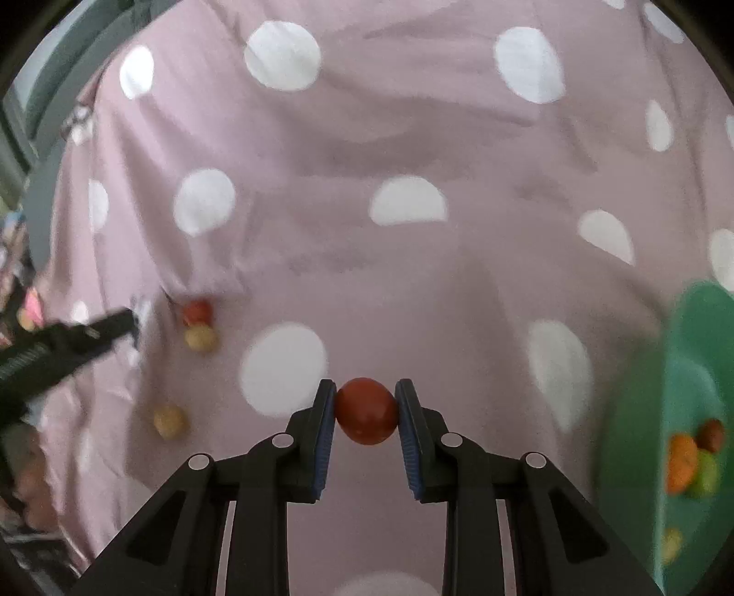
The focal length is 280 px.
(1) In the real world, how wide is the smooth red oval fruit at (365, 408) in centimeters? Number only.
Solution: 2.8
